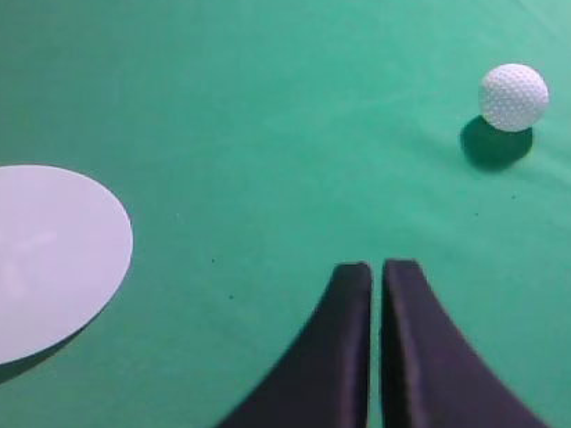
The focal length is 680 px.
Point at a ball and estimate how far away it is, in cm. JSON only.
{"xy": [513, 87], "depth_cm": 37.9}
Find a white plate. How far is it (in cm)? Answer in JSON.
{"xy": [27, 241], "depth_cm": 33.9}
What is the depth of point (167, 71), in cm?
44.8
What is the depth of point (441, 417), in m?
0.073
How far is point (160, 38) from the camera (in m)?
0.475
